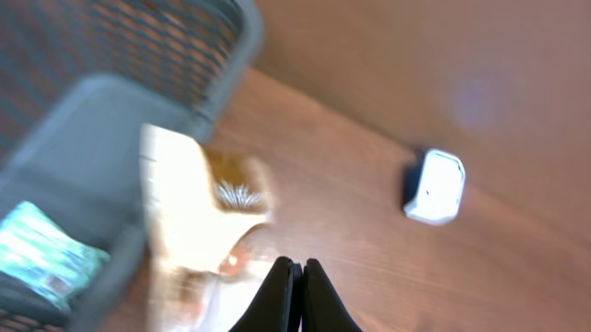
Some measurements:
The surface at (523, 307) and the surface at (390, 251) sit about 33.0 centimeters from each other.
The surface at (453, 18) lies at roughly 43.8 centimeters from the camera.
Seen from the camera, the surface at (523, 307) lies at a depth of 63.0 centimeters.
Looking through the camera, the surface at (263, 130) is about 59.8 centimeters away.
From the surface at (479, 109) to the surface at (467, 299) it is 37.6 centimeters.
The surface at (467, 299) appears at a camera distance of 59.7 centimeters.
